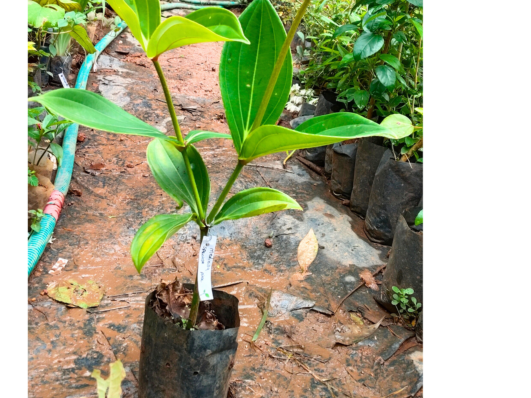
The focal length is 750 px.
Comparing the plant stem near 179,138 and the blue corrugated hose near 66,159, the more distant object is the blue corrugated hose.
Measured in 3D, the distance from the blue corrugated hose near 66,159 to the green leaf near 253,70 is 3 feet.
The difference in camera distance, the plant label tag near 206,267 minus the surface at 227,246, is -2 feet.
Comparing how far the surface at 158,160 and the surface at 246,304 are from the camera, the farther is the surface at 246,304.
